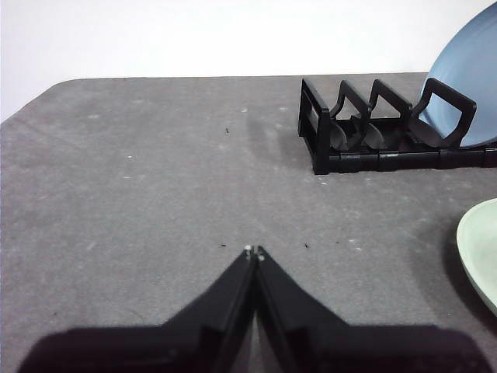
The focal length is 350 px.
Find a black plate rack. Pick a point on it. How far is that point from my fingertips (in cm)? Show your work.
Where the fingertips would meet: pixel (254, 258), depth ≈ 13.3 cm
Black plate rack: pixel (359, 143), depth ≈ 41.2 cm
Ahead = object depth − fingertip depth = 41.2 − 13.3 = 27.9 cm
Right of the fingertips ≈ 12.3 cm
Down from the fingertips ≈ -7.8 cm
Straight-line distance = √(ahead² + right² + down²) = √(27.9² + 12.3² + (-7.8)²) = 31.5 cm
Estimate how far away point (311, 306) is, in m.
0.087
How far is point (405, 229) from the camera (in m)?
0.326
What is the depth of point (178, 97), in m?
0.629
